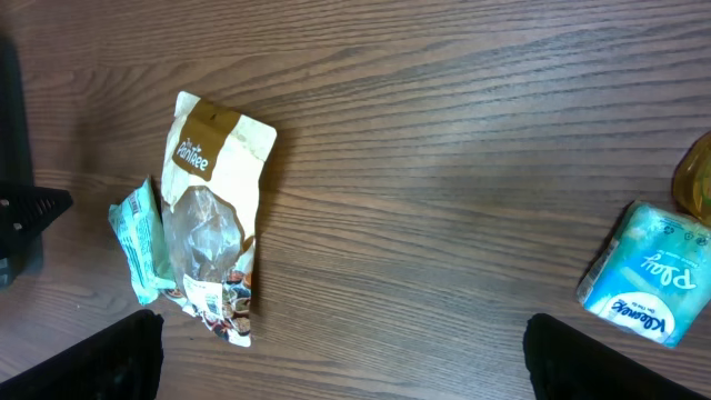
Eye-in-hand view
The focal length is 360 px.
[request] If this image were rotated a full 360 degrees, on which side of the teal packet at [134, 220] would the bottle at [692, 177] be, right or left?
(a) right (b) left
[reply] a
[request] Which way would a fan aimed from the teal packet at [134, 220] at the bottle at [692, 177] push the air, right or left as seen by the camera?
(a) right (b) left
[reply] a
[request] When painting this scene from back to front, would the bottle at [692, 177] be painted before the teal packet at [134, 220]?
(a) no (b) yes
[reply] a
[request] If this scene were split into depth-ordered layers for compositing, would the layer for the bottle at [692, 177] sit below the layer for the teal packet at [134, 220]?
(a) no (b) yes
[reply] a
